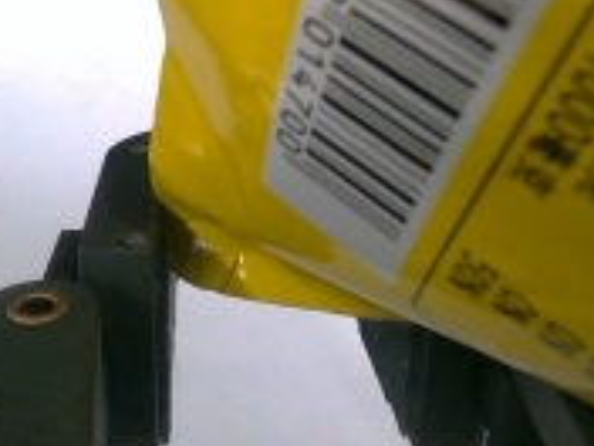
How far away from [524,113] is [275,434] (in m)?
0.177

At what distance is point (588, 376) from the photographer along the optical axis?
0.063m

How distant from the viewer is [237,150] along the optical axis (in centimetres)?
7.3

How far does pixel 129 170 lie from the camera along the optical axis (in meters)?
0.094

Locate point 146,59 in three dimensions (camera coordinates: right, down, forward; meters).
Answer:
(-0.068, -0.073, 0.319)

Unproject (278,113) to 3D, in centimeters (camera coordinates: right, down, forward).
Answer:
(-0.2, -1.0, 6.7)

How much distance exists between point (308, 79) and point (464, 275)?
0.021m

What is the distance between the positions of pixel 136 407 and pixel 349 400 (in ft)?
0.464

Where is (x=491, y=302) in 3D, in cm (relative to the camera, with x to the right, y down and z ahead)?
(1.6, 0.6, 6.4)

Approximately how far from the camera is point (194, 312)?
240 millimetres

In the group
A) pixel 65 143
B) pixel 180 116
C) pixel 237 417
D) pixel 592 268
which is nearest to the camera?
pixel 592 268

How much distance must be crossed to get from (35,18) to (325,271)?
316 millimetres

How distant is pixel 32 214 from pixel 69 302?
211mm

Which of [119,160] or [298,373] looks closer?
[119,160]

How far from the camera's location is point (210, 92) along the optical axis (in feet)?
0.237

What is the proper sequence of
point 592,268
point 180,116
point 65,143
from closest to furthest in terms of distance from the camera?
point 592,268 → point 180,116 → point 65,143

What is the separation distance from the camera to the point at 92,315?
72 millimetres

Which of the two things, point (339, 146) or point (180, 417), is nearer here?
point (339, 146)

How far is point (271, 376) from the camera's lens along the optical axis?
22.5 cm

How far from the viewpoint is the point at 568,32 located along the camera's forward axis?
4.9cm

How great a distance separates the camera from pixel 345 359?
22.8cm

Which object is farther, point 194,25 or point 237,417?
point 237,417
